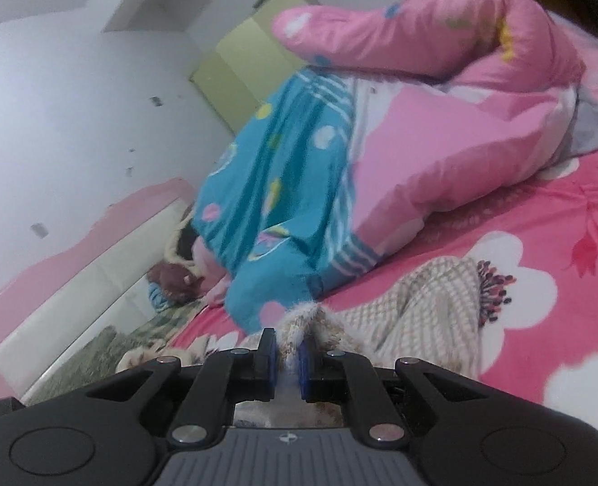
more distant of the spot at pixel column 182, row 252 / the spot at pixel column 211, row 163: The spot at pixel column 211, row 163.
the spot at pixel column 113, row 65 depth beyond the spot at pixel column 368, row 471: 168 cm.
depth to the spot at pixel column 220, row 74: 210 cm.
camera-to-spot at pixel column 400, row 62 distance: 62 cm.
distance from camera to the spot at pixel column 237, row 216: 86 cm.
